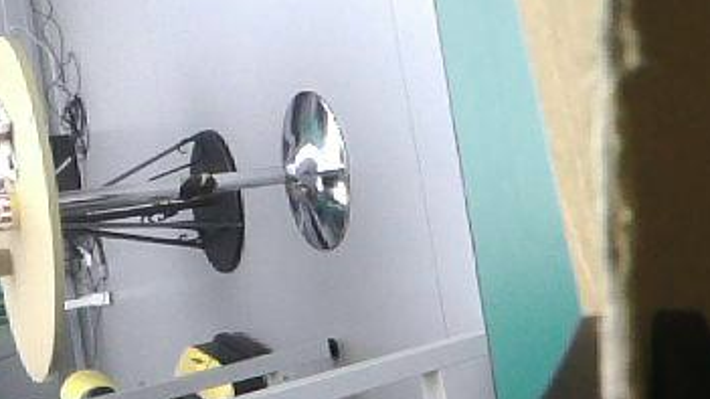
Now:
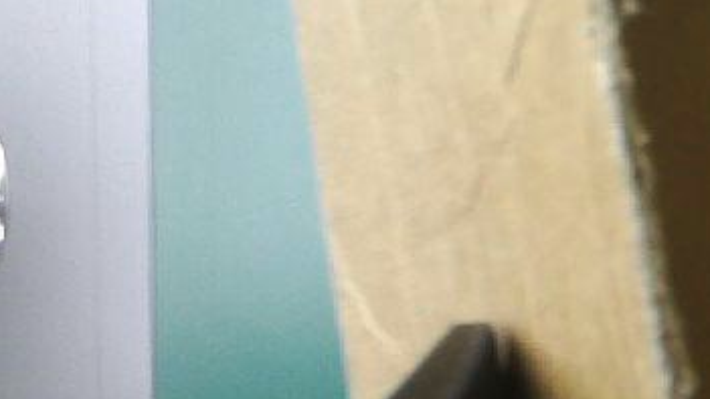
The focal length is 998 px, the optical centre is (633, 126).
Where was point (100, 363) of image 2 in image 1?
[442, 299]
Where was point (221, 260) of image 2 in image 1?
[522, 179]
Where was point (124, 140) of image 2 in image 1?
[434, 100]
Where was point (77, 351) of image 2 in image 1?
[423, 290]
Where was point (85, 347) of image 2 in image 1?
[429, 286]
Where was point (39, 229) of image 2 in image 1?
[378, 187]
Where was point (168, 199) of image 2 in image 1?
[470, 129]
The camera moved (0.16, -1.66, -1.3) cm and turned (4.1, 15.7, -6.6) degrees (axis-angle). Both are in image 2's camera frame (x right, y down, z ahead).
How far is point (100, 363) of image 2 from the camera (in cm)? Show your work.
Same point in image 1: (442, 299)
Lens distortion: too large to triangulate
Depth ≈ 169.4 cm
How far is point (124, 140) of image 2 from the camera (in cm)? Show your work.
Same point in image 1: (434, 100)
Lens distortion: small
With the camera's turn undone = (434, 100) rotated by (-4.1, -15.7, 6.6) degrees = (126, 131)
Disparity in y = 131 - 140 = -9 px, too small to triangulate
Depth ≈ 168.5 cm
